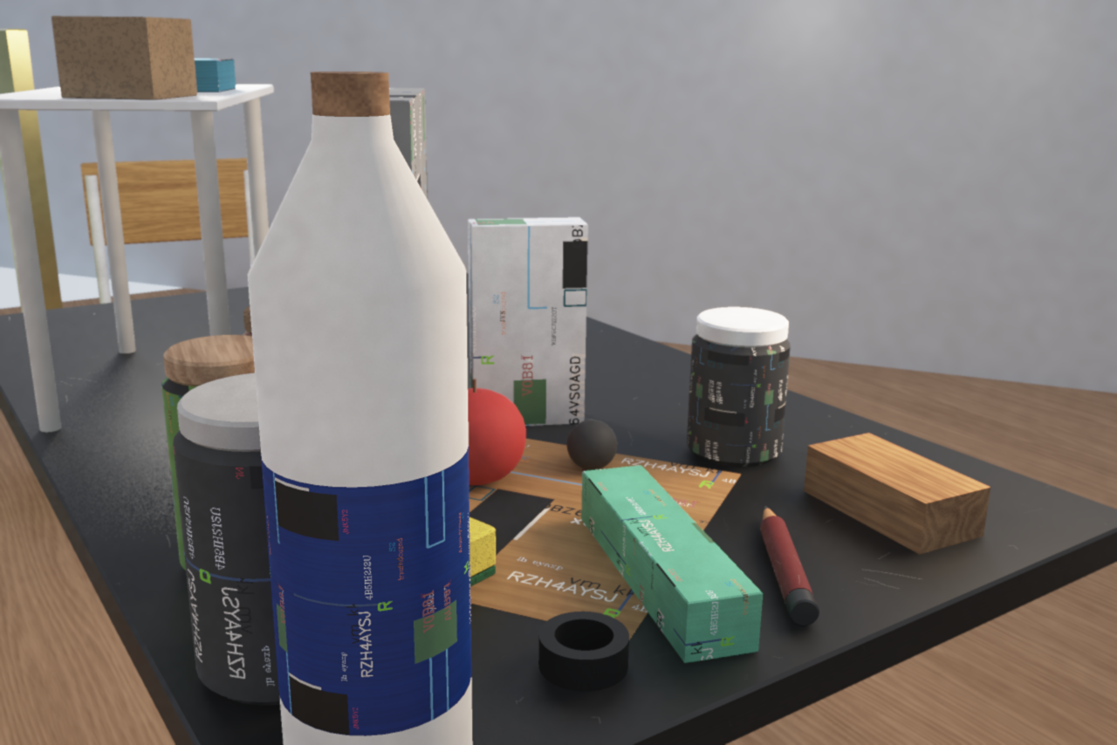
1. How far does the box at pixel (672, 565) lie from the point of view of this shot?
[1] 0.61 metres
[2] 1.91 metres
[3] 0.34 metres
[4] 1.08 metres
1
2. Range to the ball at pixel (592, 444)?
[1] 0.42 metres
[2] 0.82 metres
2
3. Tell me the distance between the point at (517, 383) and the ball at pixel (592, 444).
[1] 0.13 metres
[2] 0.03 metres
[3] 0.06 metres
1
